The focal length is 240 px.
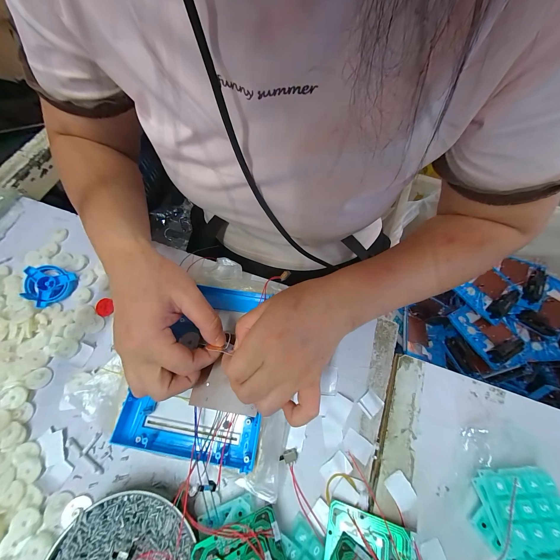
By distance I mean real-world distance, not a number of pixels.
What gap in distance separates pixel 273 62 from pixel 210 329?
0.671ft

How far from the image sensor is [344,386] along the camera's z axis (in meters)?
0.267

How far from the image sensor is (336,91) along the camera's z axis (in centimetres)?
16.1

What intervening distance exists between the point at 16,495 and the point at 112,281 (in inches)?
9.36

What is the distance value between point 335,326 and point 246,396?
9.4cm

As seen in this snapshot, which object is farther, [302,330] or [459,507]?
[459,507]

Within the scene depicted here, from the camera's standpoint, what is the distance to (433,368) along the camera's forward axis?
0.858ft

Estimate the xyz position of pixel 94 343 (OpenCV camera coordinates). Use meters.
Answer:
(-0.228, 0.079, 0.292)

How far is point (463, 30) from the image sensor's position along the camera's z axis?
0.119 metres

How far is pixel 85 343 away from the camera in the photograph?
0.953 feet

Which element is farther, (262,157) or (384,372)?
(384,372)

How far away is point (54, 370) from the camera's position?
28.1 centimetres

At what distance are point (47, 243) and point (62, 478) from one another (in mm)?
295

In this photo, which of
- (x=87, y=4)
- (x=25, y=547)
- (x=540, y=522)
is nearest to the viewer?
(x=87, y=4)

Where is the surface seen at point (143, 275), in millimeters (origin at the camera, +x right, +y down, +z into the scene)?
(-110, -4, 192)

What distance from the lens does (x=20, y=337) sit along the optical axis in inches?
11.47

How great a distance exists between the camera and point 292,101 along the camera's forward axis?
0.177m

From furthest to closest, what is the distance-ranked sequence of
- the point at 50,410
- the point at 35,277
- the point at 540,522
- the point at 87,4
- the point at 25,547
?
the point at 35,277
the point at 50,410
the point at 25,547
the point at 540,522
the point at 87,4

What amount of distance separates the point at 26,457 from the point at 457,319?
2.792 ft

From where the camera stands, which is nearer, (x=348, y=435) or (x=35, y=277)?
(x=348, y=435)

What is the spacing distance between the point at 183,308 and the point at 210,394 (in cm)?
9.6

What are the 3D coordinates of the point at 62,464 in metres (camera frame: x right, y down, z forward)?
(-0.223, 0.189, 0.243)

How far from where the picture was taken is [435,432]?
0.776ft
